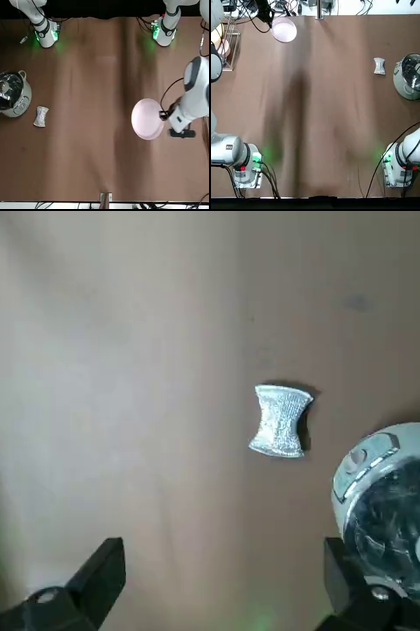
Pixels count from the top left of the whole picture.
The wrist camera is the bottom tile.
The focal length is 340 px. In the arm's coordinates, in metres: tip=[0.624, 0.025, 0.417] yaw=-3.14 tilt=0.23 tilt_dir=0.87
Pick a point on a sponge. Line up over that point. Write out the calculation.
Sponge: at (280, 421)
Where the gripper would land: (279, 383)
Error right in the picture ≈ 0.003 m
Error up in the picture ≈ -0.060 m
Picture right, in the arm's axes = (cos(yaw), sin(yaw)) = (cos(-3.14), sin(-3.14)) = (-1.000, -0.002)
Picture up, in the arm's axes = (-sin(yaw), cos(yaw)) = (0.002, -1.000)
Move = error right × picture right + error up × picture up = 0.003 × (-1.000, -0.002) + (-0.060) × (0.002, -1.000) = (-0.003, 0.060) m
Target = tip + move = (0.624, 0.025) + (-0.003, 0.060) = (0.621, 0.085) m
Distance to move = √((-0.003)² + 0.060²) = 0.060 m
Already lined up (within 0.02 m)? 0.060 ≥ 0.02, so no
